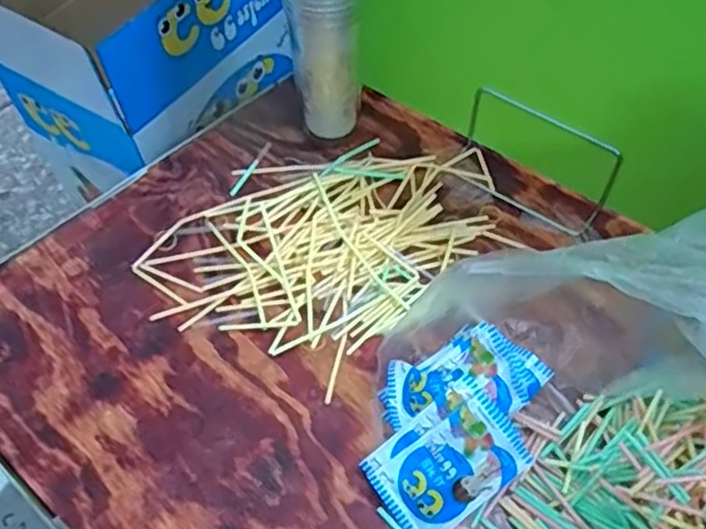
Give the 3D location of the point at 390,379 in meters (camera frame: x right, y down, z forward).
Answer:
(0.030, 0.091, 0.540)

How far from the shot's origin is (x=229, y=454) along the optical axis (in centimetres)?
52.9

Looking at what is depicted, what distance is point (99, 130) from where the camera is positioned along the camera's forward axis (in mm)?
816

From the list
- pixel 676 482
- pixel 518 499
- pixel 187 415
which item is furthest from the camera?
pixel 187 415

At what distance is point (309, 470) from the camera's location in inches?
20.39

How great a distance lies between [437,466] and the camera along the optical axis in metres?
0.491

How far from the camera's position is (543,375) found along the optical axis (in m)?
0.533

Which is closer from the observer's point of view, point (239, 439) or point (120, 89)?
point (239, 439)

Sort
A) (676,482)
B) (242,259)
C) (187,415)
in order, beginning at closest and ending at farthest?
(676,482) → (187,415) → (242,259)

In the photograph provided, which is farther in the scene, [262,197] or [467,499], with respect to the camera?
[262,197]

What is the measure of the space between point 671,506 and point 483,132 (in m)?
0.387

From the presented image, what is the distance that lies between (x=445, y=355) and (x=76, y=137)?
1.713 ft

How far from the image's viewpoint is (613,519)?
1.505 feet

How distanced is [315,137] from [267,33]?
0.190 m

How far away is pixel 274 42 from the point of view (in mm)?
845

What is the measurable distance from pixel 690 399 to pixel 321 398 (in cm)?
28.0

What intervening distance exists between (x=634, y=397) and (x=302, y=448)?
0.257 metres

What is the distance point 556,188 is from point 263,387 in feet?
1.115

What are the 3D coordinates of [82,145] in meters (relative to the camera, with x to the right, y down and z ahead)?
(-0.310, -0.136, 0.821)

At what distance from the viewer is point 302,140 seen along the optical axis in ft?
2.339

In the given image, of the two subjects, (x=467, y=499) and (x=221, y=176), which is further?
(x=221, y=176)

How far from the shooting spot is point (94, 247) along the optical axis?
0.645 meters

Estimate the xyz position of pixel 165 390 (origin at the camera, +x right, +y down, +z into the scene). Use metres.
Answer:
(-0.149, 0.101, 0.560)
